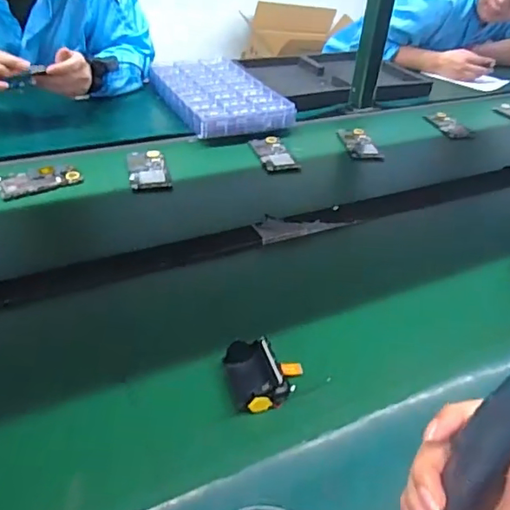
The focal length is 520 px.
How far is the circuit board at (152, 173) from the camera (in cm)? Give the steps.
Opposite edges: (127, 170), (168, 171)
True size ≈ 7.0 cm
Apparent size = √((168 - 127)² + (171 - 170)²) = 41 px
Distance from the camera = focal length · true size / apparent size = 520 · 7.0 / 41 = 88.8 cm
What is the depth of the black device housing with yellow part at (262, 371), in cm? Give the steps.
Opposite edges: (223, 372), (303, 372)
True size ≈ 8.3 cm
Apparent size = 303 - 223 = 80 px
Distance from the camera = focal length · true size / apparent size = 520 · 8.3 / 80 = 54.0 cm
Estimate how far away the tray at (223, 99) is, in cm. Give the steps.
Opposite edges: (152, 67), (295, 122)
True size ≈ 33.9 cm
Apparent size = √((295 - 152)² + (122 - 67)²) = 153 px
Distance from the camera = focal length · true size / apparent size = 520 · 33.9 / 153 = 115.2 cm
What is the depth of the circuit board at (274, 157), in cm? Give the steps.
Opposite edges: (249, 142), (300, 169)
True size ≈ 10.7 cm
Apparent size = √((300 - 249)² + (169 - 142)²) = 58 px
Distance from the camera = focal length · true size / apparent size = 520 · 10.7 / 58 = 95.9 cm
